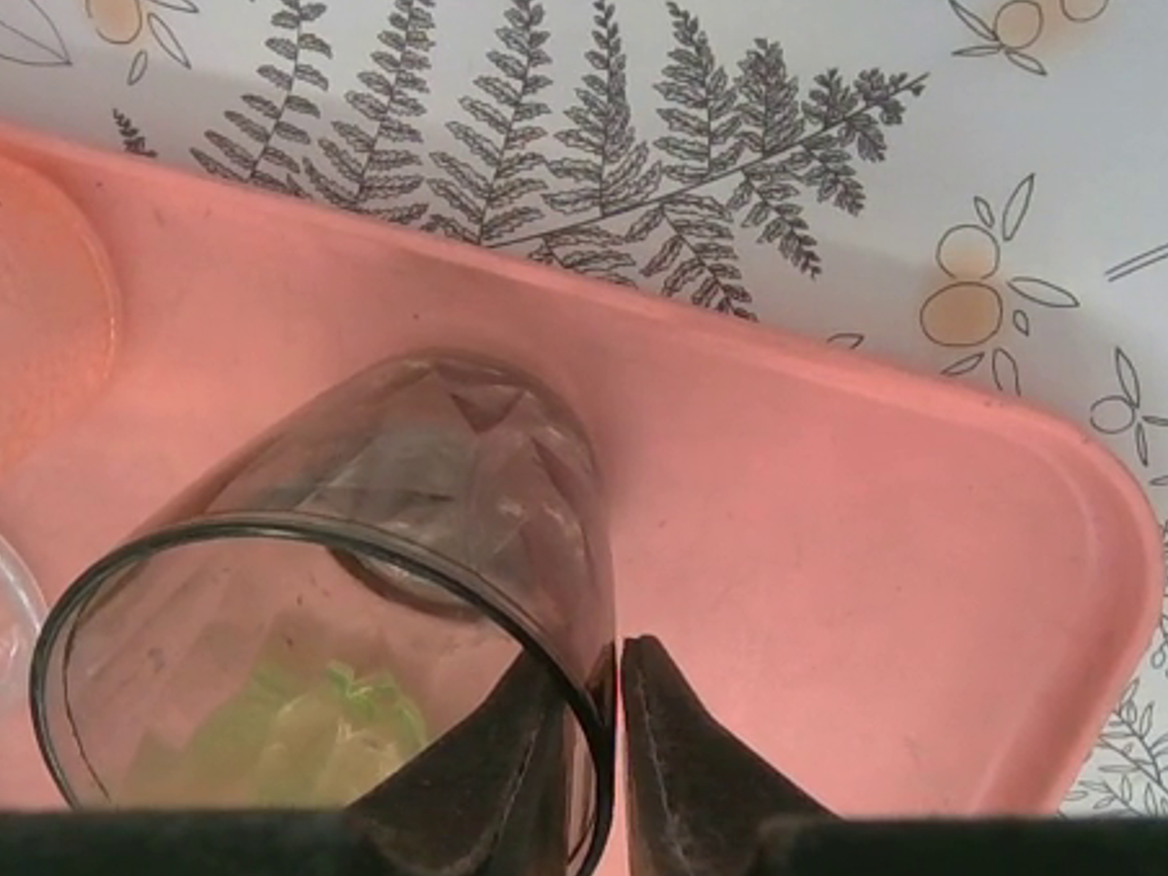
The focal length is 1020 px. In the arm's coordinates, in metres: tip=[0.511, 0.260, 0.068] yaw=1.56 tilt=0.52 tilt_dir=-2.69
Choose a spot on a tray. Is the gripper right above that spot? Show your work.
Tray: pixel (864, 525)
Going straight down, the gripper lands at: (663, 525)
Offset right in the image: about 0.037 m
Offset up in the image: about 0.003 m
Image right, in the arm's axes = (cos(yaw), sin(yaw)) = (cos(1.56), sin(1.56)) = (0.011, 1.000)
Image up, in the arm's axes = (-sin(yaw), cos(yaw)) = (-1.000, 0.011)
Move = offset right * image right + offset up * image up = 0.037 * (0.011, 1.000) + 0.003 * (-1.000, 0.011) = (-0.003, 0.037) m
Target = tip + move = (0.511, 0.260) + (-0.003, 0.037) = (0.508, 0.297) m
Distance to move = sqrt((-0.003)^2 + 0.037^2) = 0.037 m
Lined up (within 0.02 m)? 0.037 >= 0.02, so no
